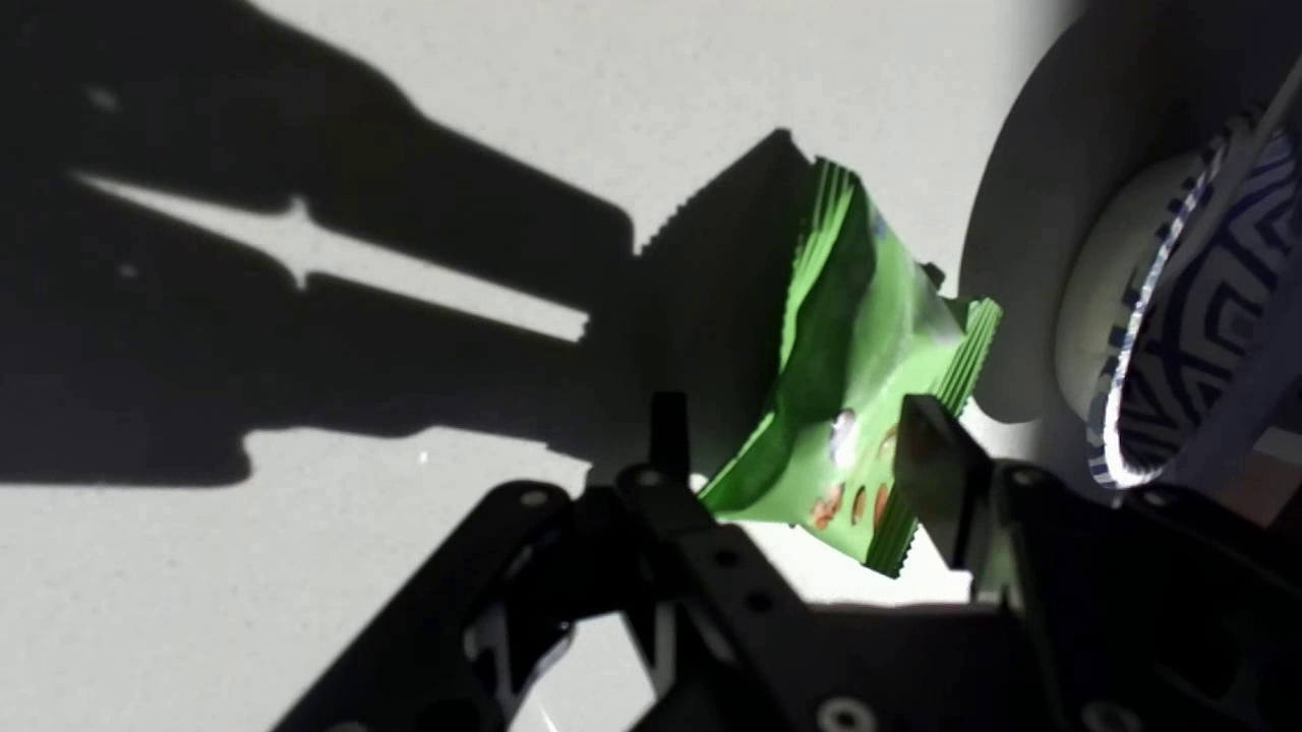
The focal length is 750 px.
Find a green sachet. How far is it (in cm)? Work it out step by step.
Location: (883, 342)
Endpoints: (805, 528), (903, 248)
Span in pixels = sqrt((903 - 805)^2 + (528 - 248)^2) = 297 px
Physical span: about 7.4 cm
Depth = focal length * physical span / span in pixels = 750 * 7.4 / 297 = 18.7 cm
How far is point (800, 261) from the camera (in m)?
0.17
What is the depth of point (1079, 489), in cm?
35.6
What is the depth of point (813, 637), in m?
0.08
